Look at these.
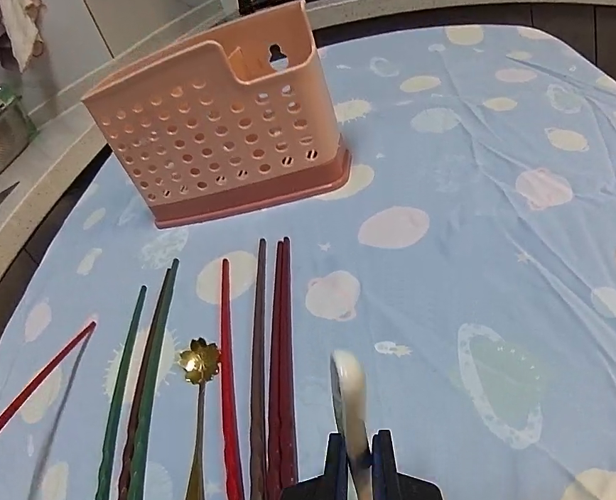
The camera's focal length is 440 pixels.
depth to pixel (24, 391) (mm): 303
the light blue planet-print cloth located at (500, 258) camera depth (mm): 243
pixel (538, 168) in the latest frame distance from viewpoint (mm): 294
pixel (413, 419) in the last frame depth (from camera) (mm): 189
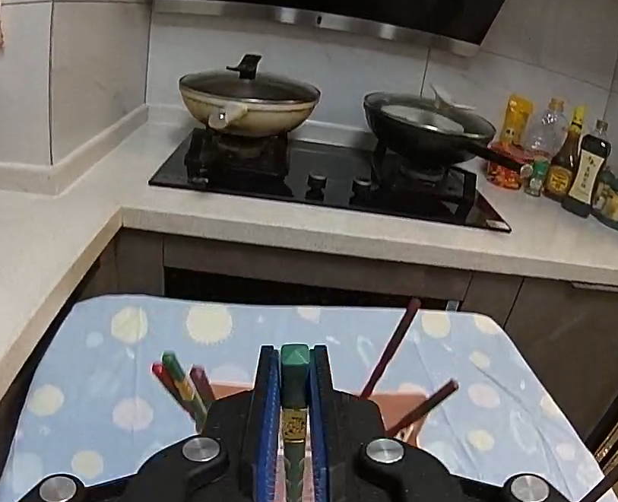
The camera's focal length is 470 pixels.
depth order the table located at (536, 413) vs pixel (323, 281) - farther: pixel (323, 281)
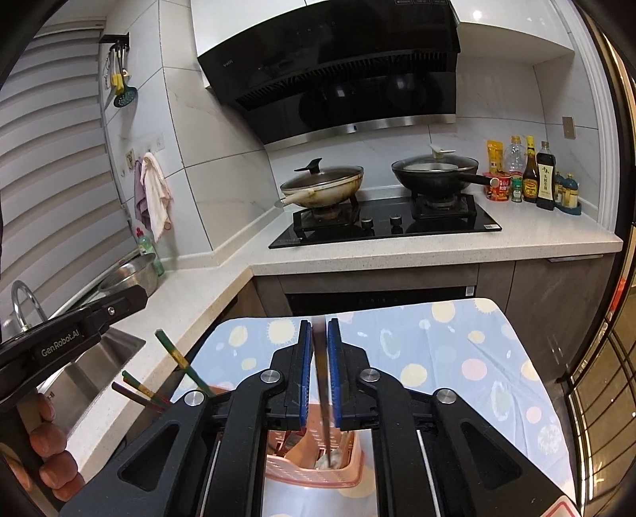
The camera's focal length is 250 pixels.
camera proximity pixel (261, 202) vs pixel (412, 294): pixel (412, 294)
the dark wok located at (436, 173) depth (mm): 649
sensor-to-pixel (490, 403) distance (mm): 261
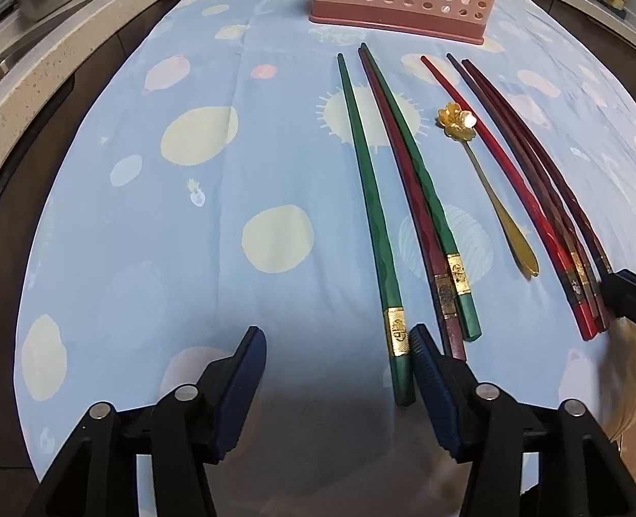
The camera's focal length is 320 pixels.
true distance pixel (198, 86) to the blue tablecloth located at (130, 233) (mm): 125
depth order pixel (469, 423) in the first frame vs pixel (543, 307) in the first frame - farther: pixel (543, 307) in the first frame
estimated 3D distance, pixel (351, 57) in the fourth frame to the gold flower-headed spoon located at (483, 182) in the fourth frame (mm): 145
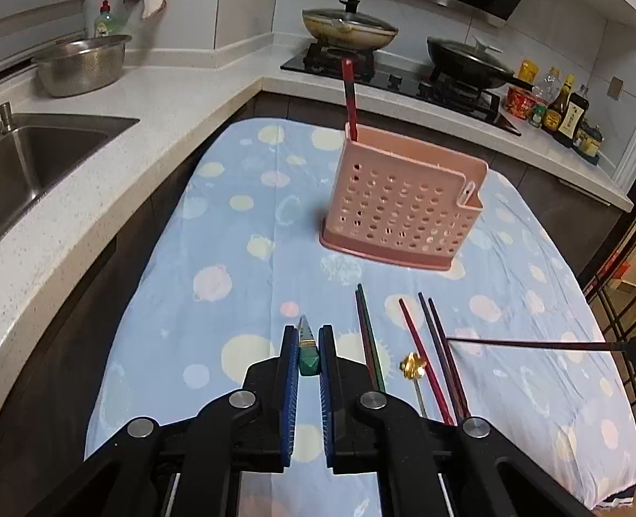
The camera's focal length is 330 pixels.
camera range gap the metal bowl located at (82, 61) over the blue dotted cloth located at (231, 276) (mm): 149
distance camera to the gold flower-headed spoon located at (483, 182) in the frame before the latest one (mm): 157
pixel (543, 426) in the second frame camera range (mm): 544
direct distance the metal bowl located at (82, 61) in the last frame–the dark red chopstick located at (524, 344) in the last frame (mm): 973
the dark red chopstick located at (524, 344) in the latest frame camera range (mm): 361
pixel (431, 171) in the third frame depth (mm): 655
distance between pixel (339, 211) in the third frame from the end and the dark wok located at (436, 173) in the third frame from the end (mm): 401
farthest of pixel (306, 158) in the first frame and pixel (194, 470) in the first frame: pixel (306, 158) in the first frame
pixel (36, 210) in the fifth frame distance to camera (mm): 285
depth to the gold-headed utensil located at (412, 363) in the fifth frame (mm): 312
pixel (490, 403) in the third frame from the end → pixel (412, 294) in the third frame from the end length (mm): 421
